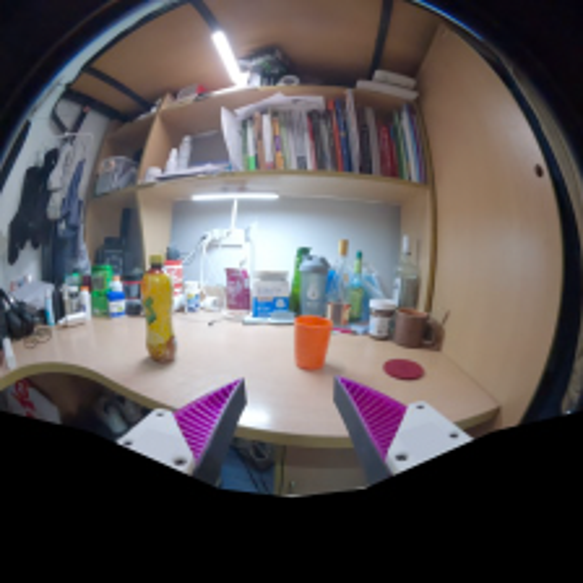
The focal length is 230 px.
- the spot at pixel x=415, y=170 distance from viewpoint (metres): 0.547
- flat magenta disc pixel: x=402, y=370
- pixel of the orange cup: x=313, y=342
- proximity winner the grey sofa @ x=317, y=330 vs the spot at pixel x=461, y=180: Not in this picture
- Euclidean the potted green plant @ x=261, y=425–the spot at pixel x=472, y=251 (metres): Potted green plant not found
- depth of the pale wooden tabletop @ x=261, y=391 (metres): 0.341
